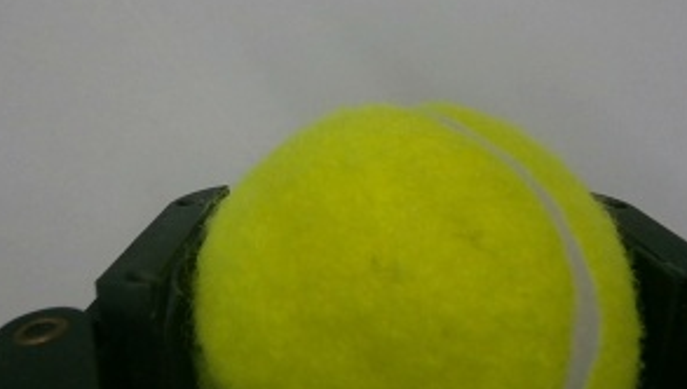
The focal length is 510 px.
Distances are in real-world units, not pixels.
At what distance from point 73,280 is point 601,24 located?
0.163 metres

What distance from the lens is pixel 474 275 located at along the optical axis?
63 mm

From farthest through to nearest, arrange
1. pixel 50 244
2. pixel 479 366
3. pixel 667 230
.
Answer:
pixel 50 244 → pixel 667 230 → pixel 479 366

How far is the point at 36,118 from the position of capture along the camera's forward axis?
147 mm

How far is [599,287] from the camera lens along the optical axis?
0.067 meters

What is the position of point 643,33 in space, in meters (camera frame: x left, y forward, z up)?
(-0.088, 0.146, 0.047)

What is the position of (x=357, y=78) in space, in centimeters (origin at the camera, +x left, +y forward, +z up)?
(-0.4, 14.6, 3.3)

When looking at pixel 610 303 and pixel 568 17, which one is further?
pixel 568 17

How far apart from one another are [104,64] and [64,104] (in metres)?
0.016

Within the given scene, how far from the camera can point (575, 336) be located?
0.063m

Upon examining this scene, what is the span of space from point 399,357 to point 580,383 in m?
0.023

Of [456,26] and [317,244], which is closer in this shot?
[317,244]

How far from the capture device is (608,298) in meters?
0.067

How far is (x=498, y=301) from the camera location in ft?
0.202

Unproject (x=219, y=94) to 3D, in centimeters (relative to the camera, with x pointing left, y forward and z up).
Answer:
(3.6, 14.7, 2.9)

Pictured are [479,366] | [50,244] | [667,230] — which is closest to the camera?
[479,366]

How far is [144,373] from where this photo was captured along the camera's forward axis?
0.070 m

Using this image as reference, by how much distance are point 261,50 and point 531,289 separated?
11.4 cm

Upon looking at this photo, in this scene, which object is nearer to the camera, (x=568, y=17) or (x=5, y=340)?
(x=5, y=340)

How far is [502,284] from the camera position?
63mm

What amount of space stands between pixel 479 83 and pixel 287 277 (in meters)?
0.100

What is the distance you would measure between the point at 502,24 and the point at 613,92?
1.45 inches

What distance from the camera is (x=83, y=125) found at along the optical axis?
0.146m
